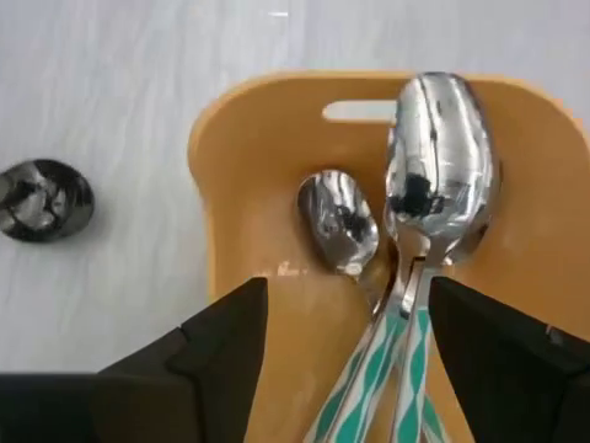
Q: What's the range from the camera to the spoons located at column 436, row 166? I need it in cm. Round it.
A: Approx. 13 centimeters.
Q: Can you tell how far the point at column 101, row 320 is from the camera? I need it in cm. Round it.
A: Approx. 19 centimeters.
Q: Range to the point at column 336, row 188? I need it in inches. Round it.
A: Approx. 7 inches.
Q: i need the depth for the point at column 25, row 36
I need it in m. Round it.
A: Approx. 0.21 meters.
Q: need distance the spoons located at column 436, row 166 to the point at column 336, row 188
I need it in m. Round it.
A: Approx. 0.06 meters.
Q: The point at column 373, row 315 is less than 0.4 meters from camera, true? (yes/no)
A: Yes.
